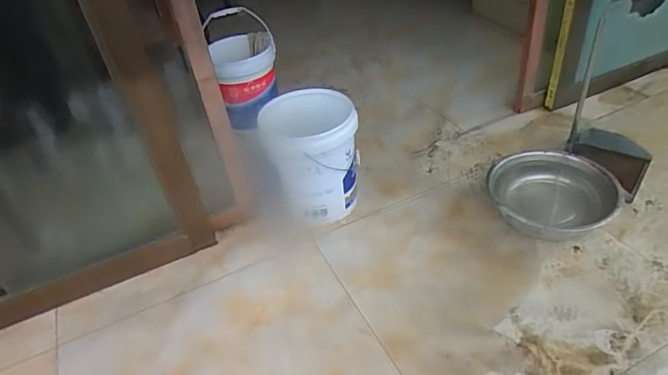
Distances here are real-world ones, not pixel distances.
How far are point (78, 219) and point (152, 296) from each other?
75.1cm

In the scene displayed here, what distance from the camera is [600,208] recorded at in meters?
1.413

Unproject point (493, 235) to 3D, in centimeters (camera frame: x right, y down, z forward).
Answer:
(49.0, 14.6, 145.6)

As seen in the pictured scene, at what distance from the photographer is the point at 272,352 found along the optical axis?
3.939 ft

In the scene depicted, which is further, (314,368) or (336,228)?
(336,228)

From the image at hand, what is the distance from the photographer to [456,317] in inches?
48.64

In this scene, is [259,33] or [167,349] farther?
[259,33]

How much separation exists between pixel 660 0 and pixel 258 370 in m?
2.235

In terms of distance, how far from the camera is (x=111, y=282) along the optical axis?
4.717ft

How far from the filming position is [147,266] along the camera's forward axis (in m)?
1.473

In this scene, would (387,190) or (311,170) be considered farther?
(387,190)

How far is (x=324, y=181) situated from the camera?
1.426 meters

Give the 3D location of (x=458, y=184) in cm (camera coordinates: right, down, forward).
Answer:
(43.5, -1.0, 165.8)

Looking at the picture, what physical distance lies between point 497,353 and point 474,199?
0.574 m

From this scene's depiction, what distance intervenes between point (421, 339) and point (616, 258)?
0.620 metres

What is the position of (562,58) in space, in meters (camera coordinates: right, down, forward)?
(0.913, -0.516, 1.891)

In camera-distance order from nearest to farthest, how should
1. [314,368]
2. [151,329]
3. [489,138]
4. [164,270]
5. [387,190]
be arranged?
[314,368] < [151,329] < [164,270] < [387,190] < [489,138]

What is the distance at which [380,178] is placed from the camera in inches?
67.09

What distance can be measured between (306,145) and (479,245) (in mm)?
598

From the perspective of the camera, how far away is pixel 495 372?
1.111 metres

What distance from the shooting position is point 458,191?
1630 mm

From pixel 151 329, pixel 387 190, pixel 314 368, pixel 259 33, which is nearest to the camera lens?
pixel 314 368

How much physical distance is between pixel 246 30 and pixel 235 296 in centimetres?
124.6
